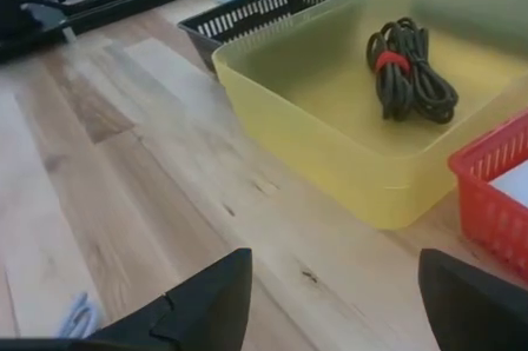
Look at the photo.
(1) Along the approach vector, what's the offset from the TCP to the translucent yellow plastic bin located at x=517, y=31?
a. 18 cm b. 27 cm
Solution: b. 27 cm
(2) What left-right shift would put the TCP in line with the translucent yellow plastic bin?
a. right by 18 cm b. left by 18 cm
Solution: a. right by 18 cm
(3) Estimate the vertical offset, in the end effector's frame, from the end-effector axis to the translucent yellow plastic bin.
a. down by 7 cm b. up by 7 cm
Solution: b. up by 7 cm
